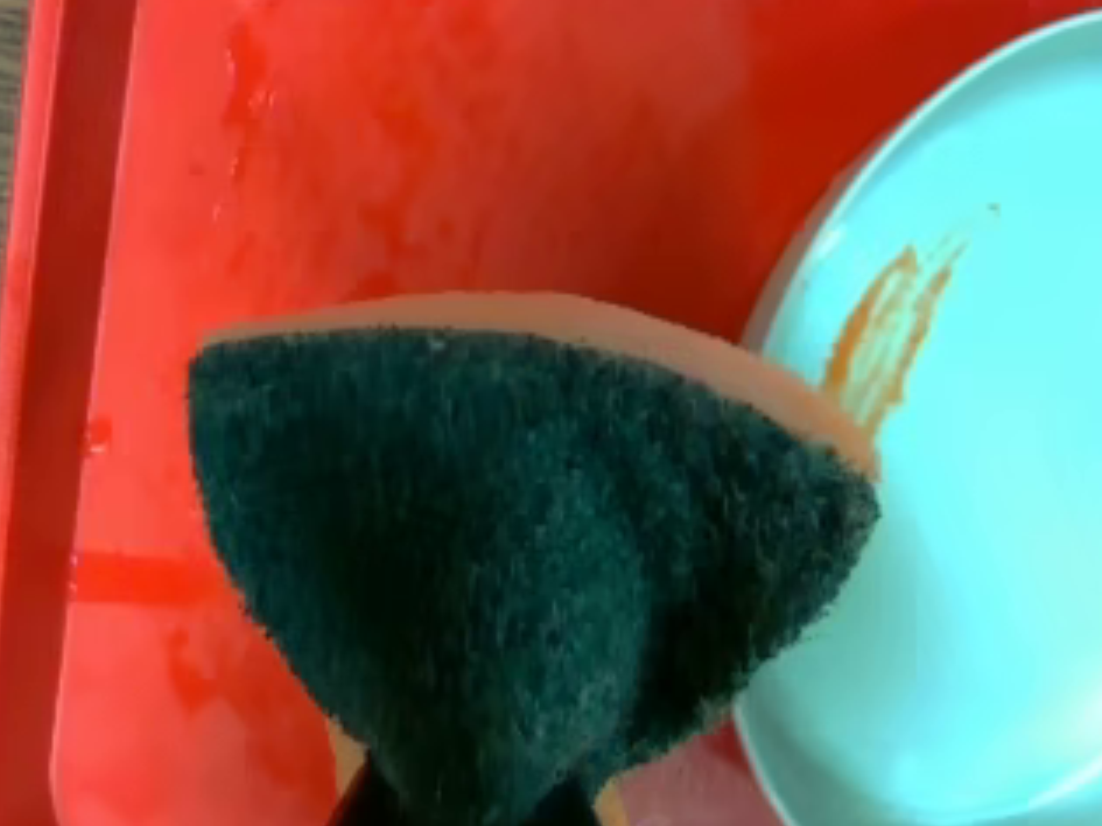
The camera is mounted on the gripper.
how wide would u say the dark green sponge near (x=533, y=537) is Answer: 0.036 m
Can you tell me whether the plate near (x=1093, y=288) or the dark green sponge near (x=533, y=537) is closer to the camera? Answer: the dark green sponge
